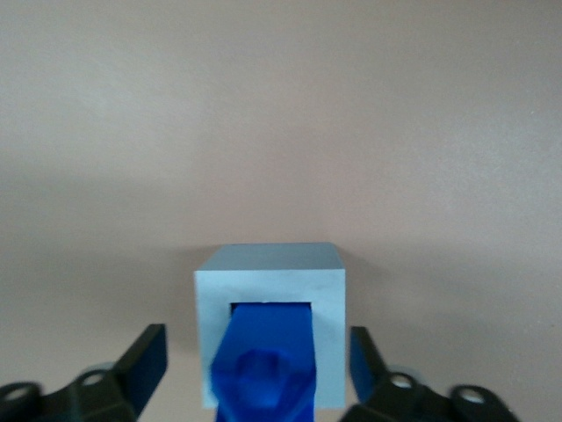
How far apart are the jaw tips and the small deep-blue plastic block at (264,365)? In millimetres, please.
16 millimetres
